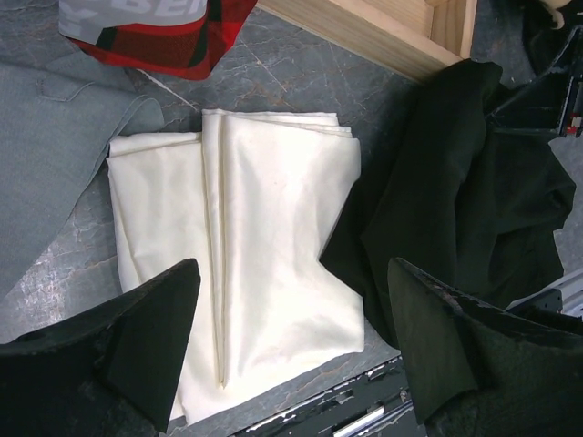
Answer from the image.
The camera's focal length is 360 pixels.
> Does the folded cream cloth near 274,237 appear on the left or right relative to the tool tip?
Left, no doubt.
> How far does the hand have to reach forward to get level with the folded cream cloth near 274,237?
10.8 centimetres.
